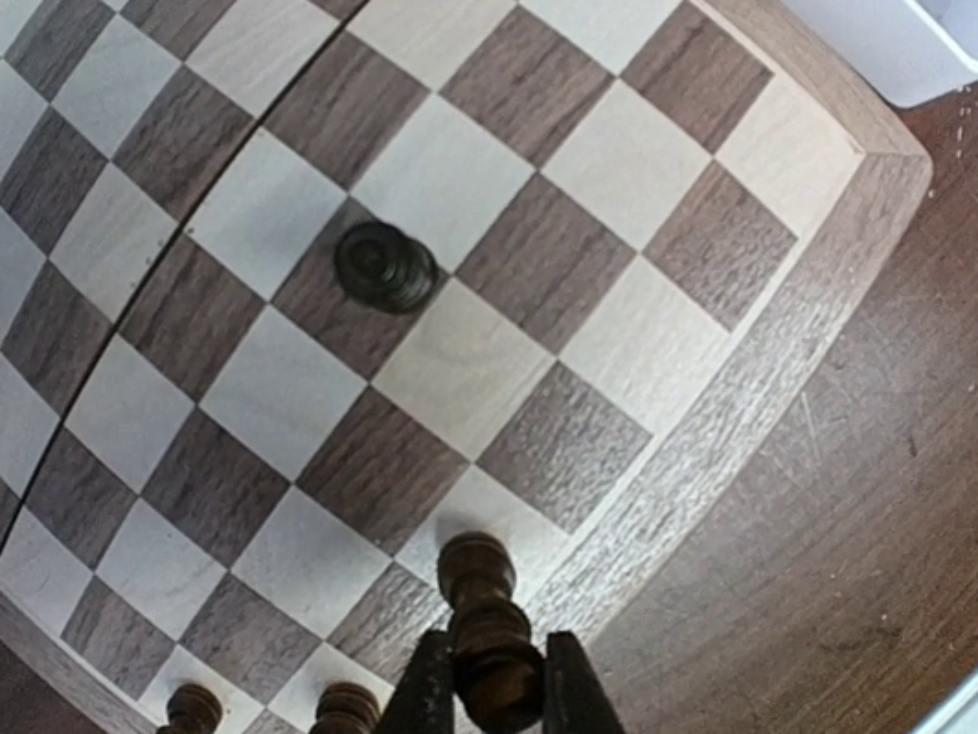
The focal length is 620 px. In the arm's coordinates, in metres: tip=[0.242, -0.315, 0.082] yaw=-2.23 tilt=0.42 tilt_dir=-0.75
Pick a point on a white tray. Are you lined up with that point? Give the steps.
White tray: pixel (923, 45)
Spot straight below the gripper: (499, 658)
Gap right in the image ≈ 0.118 m
Gap up in the image ≈ 0.135 m
Image right, in the arm's axes = (cos(yaw), sin(yaw)) = (cos(-2.23), sin(-2.23)) = (-0.612, -0.790)
Image up, in the arm's axes = (-sin(yaw), cos(yaw)) = (0.790, -0.612)
Move = gap right · image right + gap up · image up = 0.118 · (-0.612, -0.790) + 0.135 · (0.790, -0.612) = (0.034, -0.176) m
Target = tip + move = (0.242, -0.315) + (0.034, -0.176) = (0.276, -0.491) m
Length of the move = √(0.034² + (-0.176)²) = 0.179 m
Lined up (within 0.02 m)? 0.179 ≥ 0.02, so no
